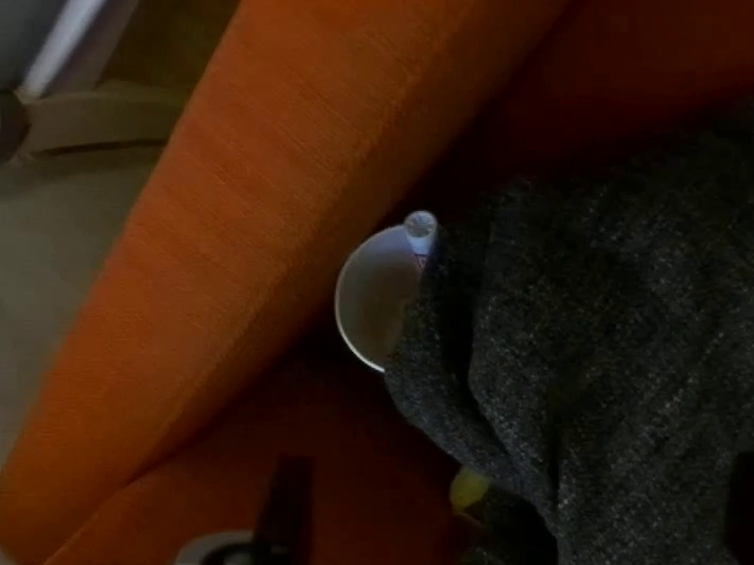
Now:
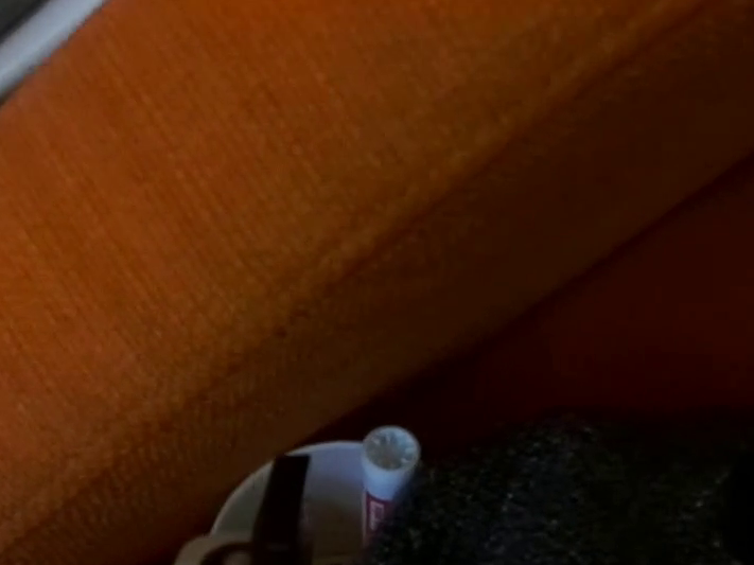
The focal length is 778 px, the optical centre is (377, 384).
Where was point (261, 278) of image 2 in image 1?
[331, 169]
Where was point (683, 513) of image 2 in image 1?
[582, 217]
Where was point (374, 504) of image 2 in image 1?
[420, 257]
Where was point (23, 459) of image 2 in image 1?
[246, 280]
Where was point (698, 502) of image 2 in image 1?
[591, 209]
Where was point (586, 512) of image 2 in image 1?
[529, 231]
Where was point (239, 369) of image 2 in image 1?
[332, 212]
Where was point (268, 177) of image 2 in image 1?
[322, 123]
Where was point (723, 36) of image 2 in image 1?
out of view
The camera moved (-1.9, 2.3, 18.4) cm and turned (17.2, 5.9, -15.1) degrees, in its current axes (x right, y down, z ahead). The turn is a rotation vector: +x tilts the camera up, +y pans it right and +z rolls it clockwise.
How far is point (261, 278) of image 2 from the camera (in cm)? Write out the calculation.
Same point in image 1: (331, 169)
Lens distortion: small
Without the rotation = (331, 169) rotated by (-17.2, -5.9, 15.1) degrees = (279, 390)
Shift in y = 390 - 278 = 112 px
Pixels from centre = 390 - 384 = 6 px
Depth = (focal length * move down - pixels from centre * move ahead) / shift = (778 * 2.3 - 6 * 18.4) / 112 = (1789.4 - 110.4) / 112 = 1679 / 112 = 15.0 cm
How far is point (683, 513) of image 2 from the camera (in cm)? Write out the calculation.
Same point in image 1: (582, 217)
Lens distortion: small
Without the rotation = (582, 217) rotated by (-17.2, -5.9, 15.1) degrees = (502, 499)
Shift in x = 502 - 683 = -181 px
Pixels from centre = 502 - 377 = 125 px
Depth = (focal length * move right - pixels from centre * move ahead) / shift = (778 * (-1.9) - 125 * 18.4) / (-181) = (-1478.2 - 2300) / (-181) = -3778.2 / (-181) = 20.9 cm
